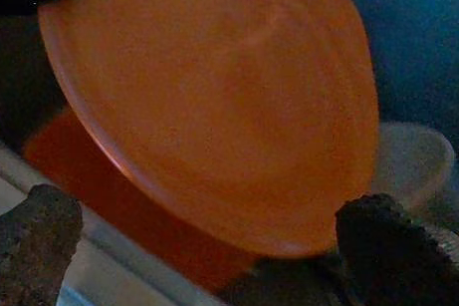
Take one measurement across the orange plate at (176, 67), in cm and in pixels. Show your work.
Physical span ≈ 19.6 cm
Edge pixels: (40, 18), (375, 140)
Span in pixels = √((375 - 40)² + (140 - 18)²) = 357 px
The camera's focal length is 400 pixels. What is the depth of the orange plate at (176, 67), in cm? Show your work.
Depth = focal length · physical span / span in pixels = 400 · 19.6 / 357 = 22.0 cm
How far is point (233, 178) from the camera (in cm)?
20.0
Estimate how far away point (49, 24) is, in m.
0.208
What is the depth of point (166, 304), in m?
0.137
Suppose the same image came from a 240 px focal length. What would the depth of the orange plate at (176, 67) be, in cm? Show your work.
Depth = focal length · physical span / span in pixels = 240 · 19.6 / 357 = 13.2 cm
